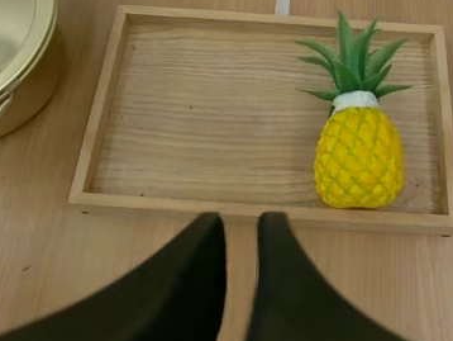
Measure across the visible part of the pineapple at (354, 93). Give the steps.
True size: about 11.9 cm
Endpoints: (351, 29), (361, 207)
Size in the image = sqrt((361 - 351)^2 + (207 - 29)^2) = 178 px
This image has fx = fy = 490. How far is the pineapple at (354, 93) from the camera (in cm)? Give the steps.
Depth = focal length * true size / size in the image = 490 * 11.9 / 178 = 32.8 cm
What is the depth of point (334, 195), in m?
0.303
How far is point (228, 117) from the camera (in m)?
0.368
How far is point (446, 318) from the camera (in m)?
0.320
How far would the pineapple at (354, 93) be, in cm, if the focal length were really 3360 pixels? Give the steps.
Depth = focal length * true size / size in the image = 3360 * 11.9 / 178 = 224.6 cm
